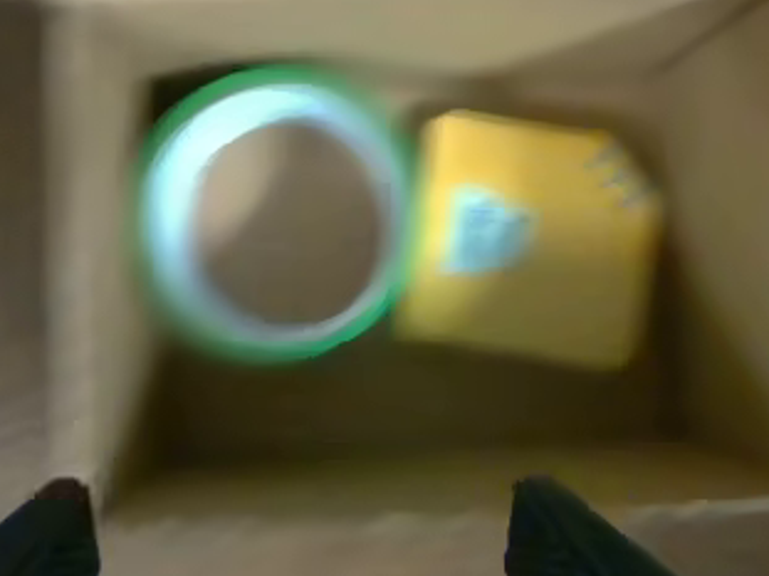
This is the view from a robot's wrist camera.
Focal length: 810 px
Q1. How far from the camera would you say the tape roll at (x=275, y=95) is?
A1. 10.3 inches or so.

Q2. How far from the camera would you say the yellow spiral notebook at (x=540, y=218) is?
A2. 10.9 inches or so.

